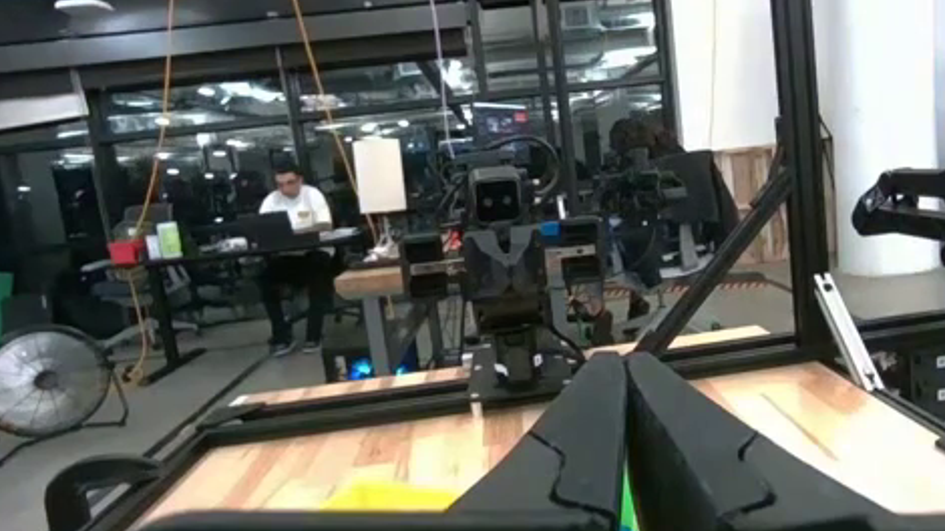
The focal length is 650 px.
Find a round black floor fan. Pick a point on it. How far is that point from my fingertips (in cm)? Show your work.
Where the fingertips would meet: pixel (625, 380), depth: about 11.0 cm
Round black floor fan: pixel (45, 377), depth: about 319.6 cm
Forward = object depth - fingertip depth = 319.6 - 11.0 = 308.6 cm
Right of the fingertips: about -259.1 cm
Down from the fingertips: about 53.0 cm
Total distance = sqrt(forward^2 + right^2 + down^2) = sqrt(308.6^2 + (-259.1)^2 + 53.0^2) = 406.4 cm
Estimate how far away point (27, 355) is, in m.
3.17
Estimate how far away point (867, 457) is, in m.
0.55
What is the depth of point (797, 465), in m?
0.07
